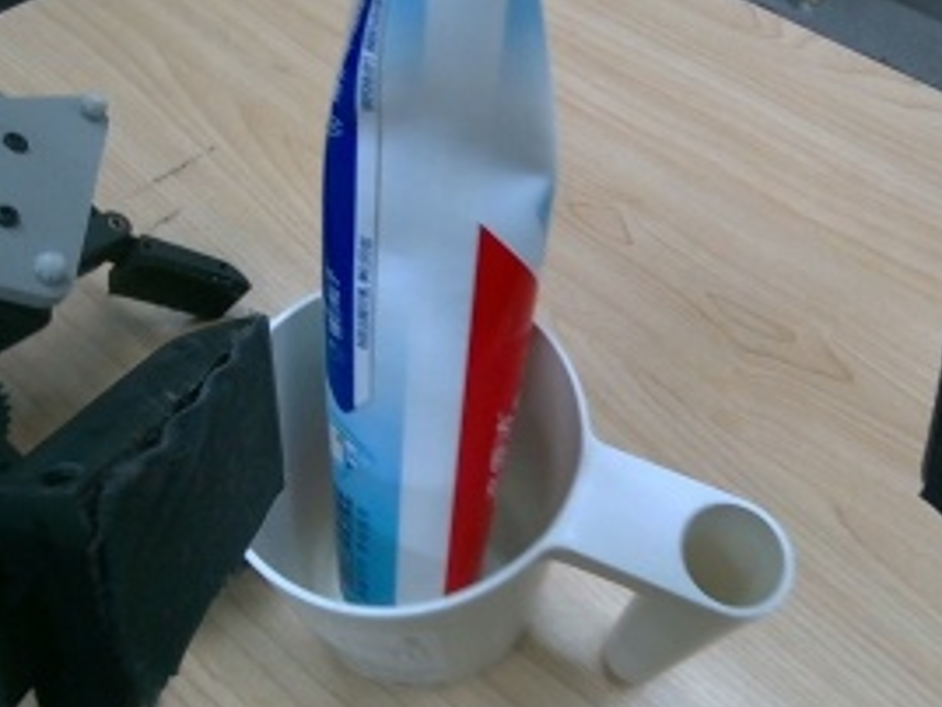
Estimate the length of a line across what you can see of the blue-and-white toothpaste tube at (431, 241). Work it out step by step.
True size ≈ 4.1 cm
Endpoints: (326, 237), (543, 247)
Apparent size = √((543 - 326)² + (247 - 237)²) = 217 px
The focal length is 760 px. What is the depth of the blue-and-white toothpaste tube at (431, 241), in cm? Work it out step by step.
Depth = focal length × true size / apparent size = 760 × 4.1 / 217 = 14.4 cm
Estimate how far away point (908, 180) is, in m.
0.342
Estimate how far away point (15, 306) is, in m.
0.162
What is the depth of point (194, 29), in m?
0.370
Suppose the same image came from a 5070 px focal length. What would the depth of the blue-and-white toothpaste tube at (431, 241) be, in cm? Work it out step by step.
Depth = focal length × true size / apparent size = 5070 × 4.1 / 217 = 95.8 cm
